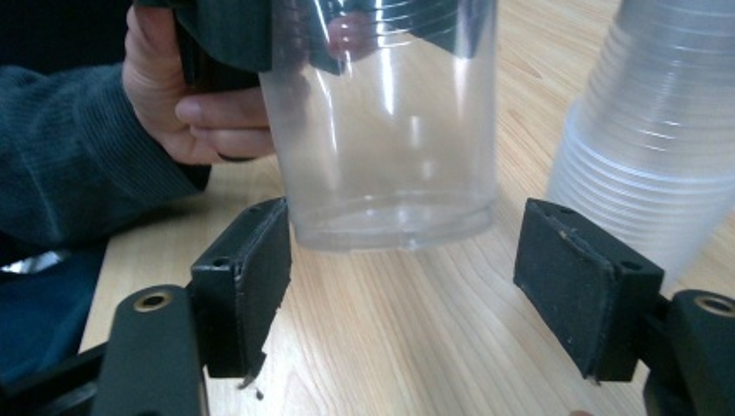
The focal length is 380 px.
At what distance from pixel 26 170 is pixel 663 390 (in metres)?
0.331

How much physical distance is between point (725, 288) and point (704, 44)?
153 millimetres

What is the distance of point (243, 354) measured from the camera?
0.251 feet

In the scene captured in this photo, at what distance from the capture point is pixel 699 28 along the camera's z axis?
0.355 feet

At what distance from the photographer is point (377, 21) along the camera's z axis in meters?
0.100

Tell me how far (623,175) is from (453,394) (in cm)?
12.2

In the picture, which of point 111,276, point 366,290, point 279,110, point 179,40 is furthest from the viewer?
point 111,276

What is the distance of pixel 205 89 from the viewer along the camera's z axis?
0.192m

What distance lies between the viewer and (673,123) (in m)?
0.124

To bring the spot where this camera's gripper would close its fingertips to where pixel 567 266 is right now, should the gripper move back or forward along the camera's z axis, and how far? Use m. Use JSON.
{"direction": "back", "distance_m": 0.028}

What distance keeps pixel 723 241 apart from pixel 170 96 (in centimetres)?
31.6

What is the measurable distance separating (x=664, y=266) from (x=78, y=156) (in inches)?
13.03

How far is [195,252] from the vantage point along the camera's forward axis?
26.9cm

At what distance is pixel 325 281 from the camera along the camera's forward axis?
0.235 meters

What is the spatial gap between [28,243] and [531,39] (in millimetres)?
512

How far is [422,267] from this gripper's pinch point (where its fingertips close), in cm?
12.5

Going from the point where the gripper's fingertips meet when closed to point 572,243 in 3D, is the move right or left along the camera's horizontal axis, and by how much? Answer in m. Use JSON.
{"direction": "right", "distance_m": 0.036}

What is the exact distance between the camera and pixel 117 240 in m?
0.290

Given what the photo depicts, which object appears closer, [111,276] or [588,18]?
[111,276]

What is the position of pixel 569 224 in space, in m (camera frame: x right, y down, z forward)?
(0.048, 0.004, 0.089)

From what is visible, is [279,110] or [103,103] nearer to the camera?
[279,110]

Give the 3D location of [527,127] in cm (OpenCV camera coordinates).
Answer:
(13.4, -6.8, 31.2)

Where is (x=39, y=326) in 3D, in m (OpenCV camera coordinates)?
(-0.263, 0.095, 0.300)

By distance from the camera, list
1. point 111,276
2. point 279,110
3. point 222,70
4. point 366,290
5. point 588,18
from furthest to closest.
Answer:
point 588,18
point 111,276
point 366,290
point 222,70
point 279,110

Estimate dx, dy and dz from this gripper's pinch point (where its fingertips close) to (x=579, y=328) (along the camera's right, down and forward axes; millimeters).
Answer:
(37, 17, -32)

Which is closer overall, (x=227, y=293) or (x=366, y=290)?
(x=227, y=293)

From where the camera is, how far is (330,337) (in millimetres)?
209
